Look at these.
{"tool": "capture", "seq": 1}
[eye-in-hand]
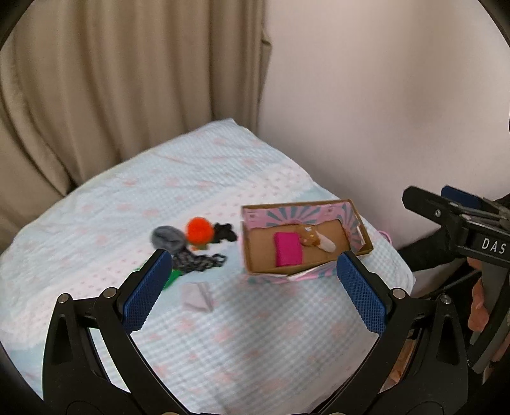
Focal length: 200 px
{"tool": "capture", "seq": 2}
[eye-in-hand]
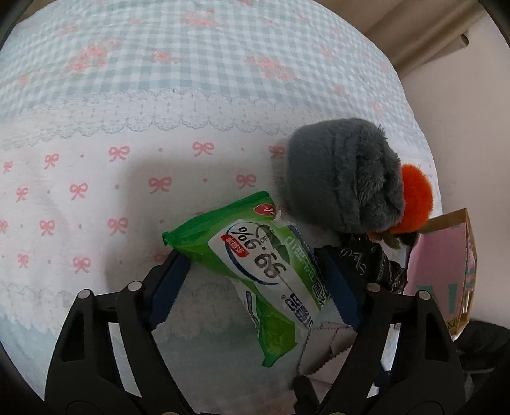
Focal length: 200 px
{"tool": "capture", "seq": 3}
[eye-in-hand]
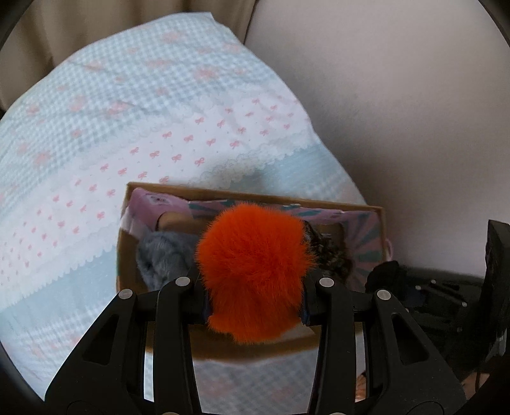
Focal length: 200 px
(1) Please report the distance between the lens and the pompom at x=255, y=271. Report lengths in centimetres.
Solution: 8.1 cm
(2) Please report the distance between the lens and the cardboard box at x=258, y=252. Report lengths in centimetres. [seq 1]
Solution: 53.1 cm
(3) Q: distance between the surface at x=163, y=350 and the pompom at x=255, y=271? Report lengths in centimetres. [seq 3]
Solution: 5.1 cm
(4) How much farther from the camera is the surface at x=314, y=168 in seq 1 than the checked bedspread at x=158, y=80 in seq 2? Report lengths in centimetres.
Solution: 76.9 cm
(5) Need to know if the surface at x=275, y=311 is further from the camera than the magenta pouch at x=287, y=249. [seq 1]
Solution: no
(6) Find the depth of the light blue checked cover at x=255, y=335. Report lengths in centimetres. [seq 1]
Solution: 38.9 cm
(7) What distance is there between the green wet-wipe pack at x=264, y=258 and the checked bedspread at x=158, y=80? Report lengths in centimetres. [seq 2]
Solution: 16.4 cm
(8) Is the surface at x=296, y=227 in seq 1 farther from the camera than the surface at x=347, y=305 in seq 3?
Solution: yes
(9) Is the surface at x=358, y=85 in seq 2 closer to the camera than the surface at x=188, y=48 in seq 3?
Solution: yes
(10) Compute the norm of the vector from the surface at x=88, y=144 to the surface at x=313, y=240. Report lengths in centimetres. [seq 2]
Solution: 19.4 cm
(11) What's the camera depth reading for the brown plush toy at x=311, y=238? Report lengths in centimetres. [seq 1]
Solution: 53.0 cm
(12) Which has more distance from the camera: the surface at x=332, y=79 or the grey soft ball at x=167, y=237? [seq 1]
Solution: the surface at x=332, y=79
